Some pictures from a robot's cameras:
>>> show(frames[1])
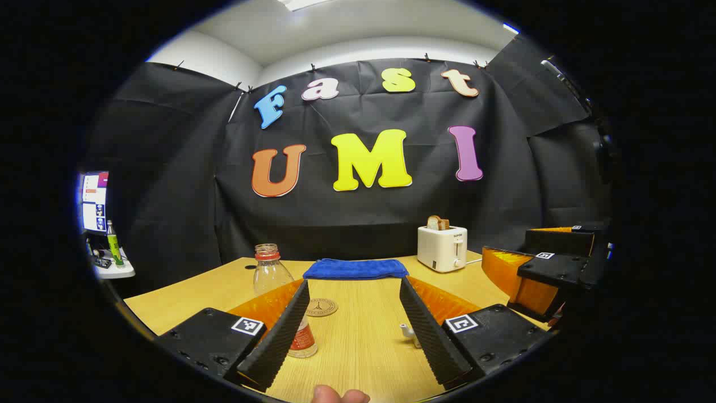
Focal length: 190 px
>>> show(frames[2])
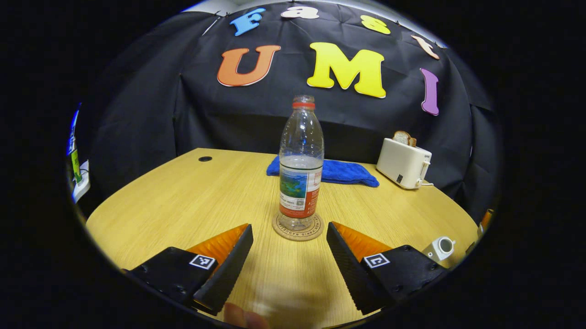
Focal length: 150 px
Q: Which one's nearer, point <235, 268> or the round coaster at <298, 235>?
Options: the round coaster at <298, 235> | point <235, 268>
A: point <235, 268>
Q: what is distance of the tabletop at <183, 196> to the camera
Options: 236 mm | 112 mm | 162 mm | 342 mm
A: 236 mm
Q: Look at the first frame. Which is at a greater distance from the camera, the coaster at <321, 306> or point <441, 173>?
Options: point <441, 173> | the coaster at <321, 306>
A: point <441, 173>
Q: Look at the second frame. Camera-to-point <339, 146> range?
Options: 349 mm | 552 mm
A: 552 mm
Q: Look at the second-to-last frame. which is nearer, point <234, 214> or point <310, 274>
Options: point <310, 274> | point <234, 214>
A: point <310, 274>
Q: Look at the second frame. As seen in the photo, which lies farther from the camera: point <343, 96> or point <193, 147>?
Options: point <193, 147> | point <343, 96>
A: point <193, 147>
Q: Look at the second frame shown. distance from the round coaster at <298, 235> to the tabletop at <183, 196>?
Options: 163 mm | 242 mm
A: 242 mm
